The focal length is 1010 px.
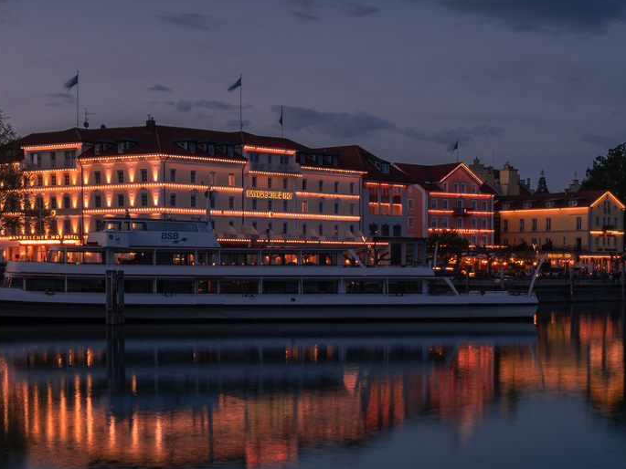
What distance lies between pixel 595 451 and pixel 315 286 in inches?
1357

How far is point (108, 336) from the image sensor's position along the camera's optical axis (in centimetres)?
4437

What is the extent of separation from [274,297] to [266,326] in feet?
5.42

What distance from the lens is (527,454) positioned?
1931 centimetres

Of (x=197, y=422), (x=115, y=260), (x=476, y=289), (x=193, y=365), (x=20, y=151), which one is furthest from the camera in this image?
(x=476, y=289)

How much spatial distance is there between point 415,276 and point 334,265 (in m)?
4.45

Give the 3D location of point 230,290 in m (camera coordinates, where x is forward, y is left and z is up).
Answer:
(52.65, 4.34, -2.97)

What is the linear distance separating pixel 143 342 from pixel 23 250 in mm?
39660

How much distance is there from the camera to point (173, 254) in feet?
172

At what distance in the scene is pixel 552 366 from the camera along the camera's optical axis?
3628 centimetres

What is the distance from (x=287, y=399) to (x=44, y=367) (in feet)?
34.1

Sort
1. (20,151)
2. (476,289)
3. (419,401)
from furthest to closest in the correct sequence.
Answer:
(476,289) → (20,151) → (419,401)

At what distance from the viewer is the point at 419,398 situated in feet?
87.6

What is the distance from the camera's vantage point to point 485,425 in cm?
2262

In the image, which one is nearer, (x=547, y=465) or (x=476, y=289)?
(x=547, y=465)

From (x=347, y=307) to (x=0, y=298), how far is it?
1793 cm

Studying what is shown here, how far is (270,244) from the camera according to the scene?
53460 millimetres

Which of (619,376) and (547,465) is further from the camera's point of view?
(619,376)

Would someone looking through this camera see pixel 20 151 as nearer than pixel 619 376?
No

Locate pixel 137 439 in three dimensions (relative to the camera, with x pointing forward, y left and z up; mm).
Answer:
(19607, 3487, -4081)

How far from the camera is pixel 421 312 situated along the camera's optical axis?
2139 inches

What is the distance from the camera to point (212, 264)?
53.1m

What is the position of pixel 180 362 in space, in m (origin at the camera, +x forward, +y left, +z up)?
(34.20, 4.56, -4.42)
